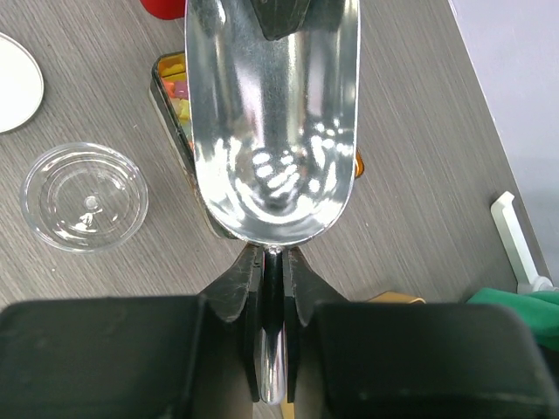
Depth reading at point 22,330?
About 0.032 m.
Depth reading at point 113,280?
About 0.303 m.
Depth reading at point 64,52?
About 0.297 m.
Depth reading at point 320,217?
About 0.129 m.
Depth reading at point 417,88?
About 0.493 m.
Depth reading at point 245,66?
About 0.113 m.
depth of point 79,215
About 0.292 m.
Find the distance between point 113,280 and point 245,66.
Around 0.259 m.
